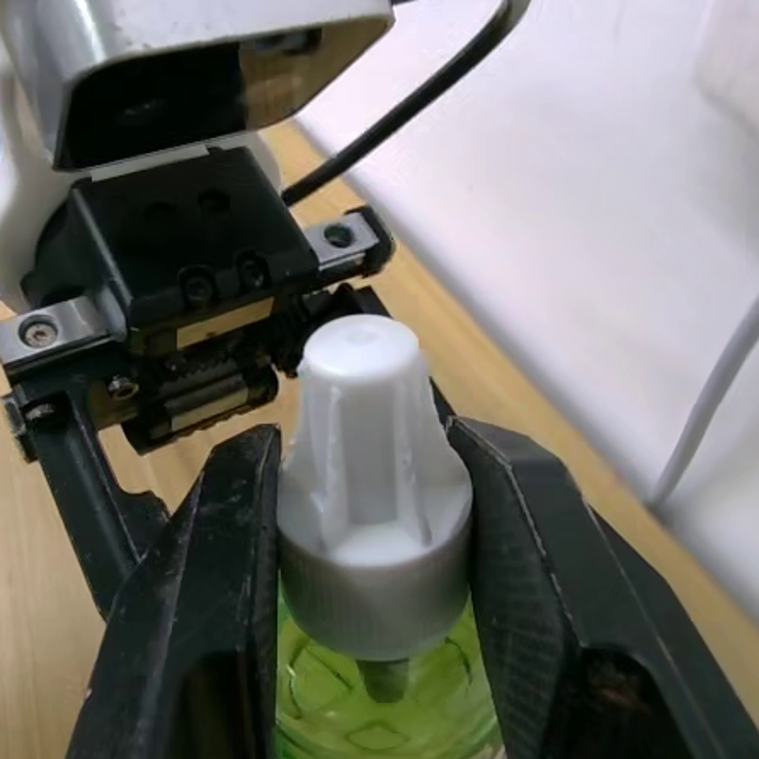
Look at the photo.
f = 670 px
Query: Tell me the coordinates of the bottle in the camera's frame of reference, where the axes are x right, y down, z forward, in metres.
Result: (0.010, 0.045, 0.094)
